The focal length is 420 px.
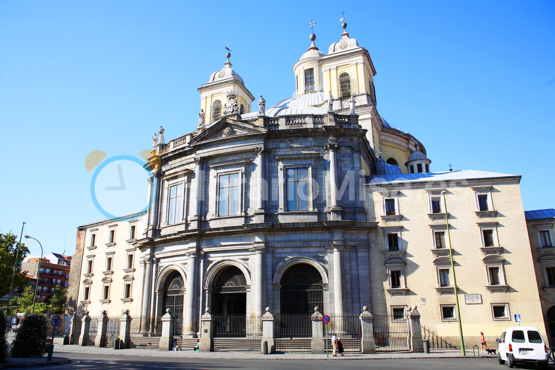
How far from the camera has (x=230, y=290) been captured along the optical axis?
98.4 feet

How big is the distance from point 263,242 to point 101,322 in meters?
14.3

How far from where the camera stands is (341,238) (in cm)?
2845

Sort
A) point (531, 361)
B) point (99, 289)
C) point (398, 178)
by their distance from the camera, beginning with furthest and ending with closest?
point (99, 289)
point (398, 178)
point (531, 361)

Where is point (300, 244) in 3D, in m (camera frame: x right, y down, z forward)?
(1.58, 4.07, 28.86)

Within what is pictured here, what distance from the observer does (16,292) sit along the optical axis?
6831 cm

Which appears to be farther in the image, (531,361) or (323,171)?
(323,171)

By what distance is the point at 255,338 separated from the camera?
26875 millimetres

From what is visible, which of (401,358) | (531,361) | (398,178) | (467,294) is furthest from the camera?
(398,178)

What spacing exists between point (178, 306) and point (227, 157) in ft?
39.4

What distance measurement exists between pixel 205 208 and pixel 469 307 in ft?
64.5

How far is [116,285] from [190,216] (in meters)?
13.9

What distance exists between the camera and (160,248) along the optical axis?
34469 millimetres

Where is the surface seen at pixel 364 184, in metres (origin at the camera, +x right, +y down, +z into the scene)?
(6.42, -0.03, 30.81)

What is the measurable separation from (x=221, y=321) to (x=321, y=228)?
9893mm

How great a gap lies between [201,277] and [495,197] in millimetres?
21764

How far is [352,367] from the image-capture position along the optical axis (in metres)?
16.7

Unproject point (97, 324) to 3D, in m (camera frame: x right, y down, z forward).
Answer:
(-13.87, 10.77, 32.41)

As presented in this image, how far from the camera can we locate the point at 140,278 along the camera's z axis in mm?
35812

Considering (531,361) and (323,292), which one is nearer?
(531,361)

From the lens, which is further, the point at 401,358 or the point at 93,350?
the point at 93,350

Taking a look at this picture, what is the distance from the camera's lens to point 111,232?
43.5 metres

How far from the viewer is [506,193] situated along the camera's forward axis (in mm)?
29484
